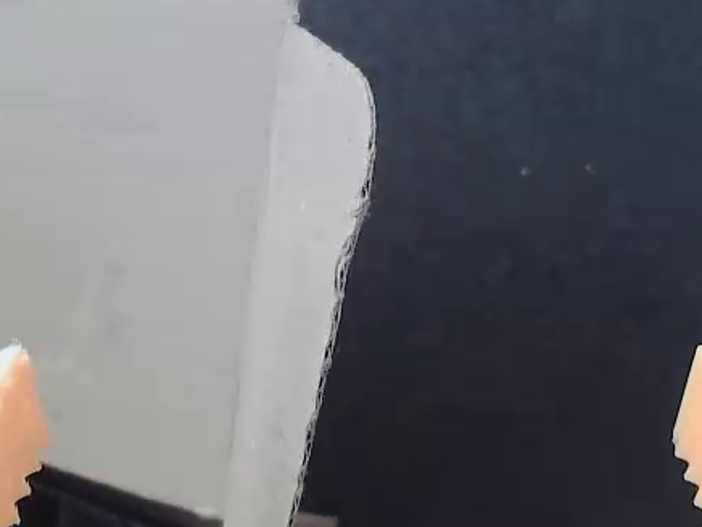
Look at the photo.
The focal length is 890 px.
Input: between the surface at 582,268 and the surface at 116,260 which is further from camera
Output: the surface at 582,268
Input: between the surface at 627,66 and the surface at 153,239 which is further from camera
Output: the surface at 627,66
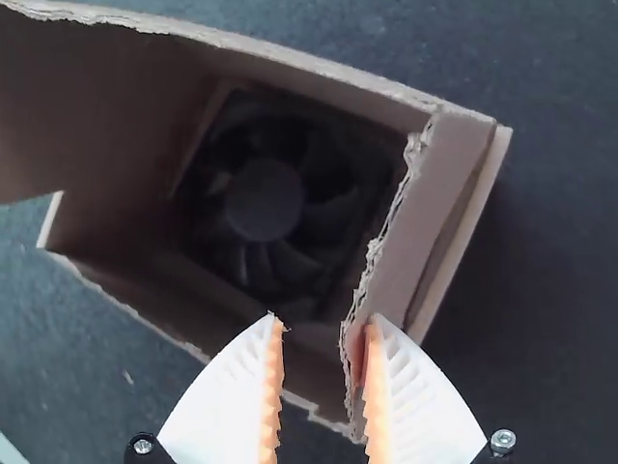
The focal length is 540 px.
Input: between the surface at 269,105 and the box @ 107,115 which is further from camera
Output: the surface at 269,105
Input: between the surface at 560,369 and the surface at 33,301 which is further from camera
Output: the surface at 33,301
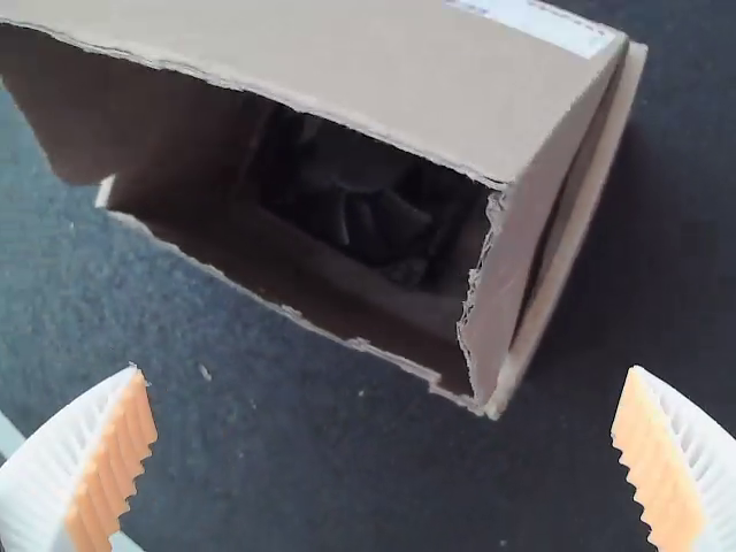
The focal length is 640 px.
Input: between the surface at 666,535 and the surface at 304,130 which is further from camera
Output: the surface at 304,130
